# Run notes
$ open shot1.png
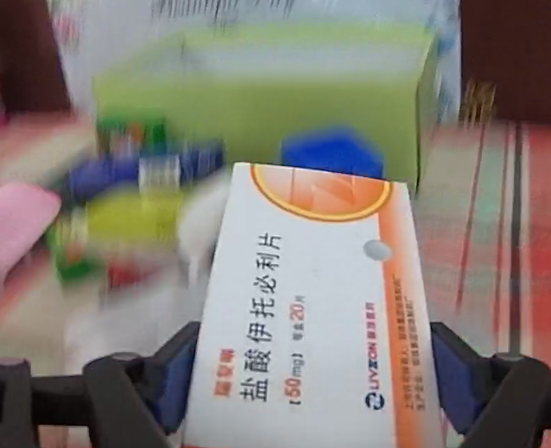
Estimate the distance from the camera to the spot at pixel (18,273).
Roughly 0.361 m.
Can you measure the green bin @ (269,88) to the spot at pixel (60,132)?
Roughly 0.353 m.
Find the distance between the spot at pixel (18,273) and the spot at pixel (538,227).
Roughly 0.379 m.
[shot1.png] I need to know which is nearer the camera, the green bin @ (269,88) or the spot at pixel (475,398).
The spot at pixel (475,398).
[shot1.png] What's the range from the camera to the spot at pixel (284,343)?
Roughly 0.120 m.
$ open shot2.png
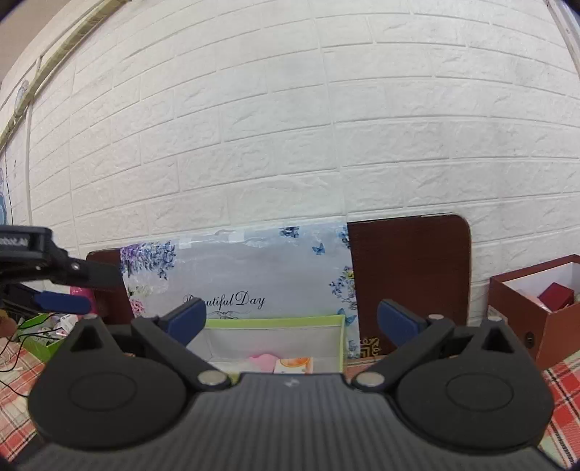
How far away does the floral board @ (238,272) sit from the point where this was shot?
Roughly 0.462 m.
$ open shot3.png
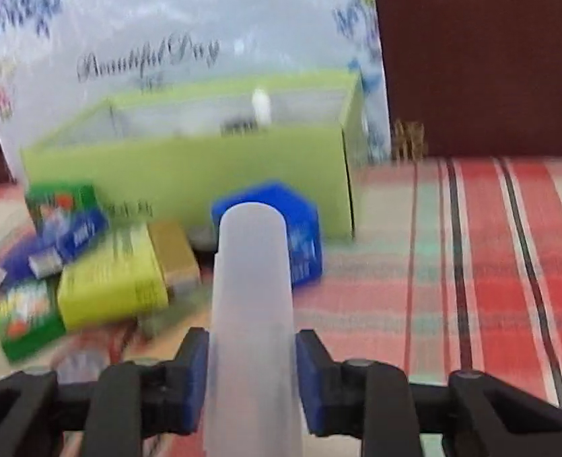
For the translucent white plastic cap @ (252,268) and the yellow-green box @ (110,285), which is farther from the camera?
The yellow-green box.
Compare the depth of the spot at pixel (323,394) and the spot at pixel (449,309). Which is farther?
The spot at pixel (449,309).
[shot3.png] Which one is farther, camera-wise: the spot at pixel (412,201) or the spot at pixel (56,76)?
The spot at pixel (56,76).
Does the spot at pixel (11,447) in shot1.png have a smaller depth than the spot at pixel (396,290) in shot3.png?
Yes.
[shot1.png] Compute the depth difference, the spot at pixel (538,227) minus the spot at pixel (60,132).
Roughly -0.275 m.
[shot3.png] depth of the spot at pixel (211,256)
Roughly 0.360 m.
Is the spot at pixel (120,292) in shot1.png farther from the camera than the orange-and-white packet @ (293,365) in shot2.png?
No.
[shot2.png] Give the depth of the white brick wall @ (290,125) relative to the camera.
Roughly 0.434 m.
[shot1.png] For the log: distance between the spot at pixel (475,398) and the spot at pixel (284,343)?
Roughly 0.046 m.
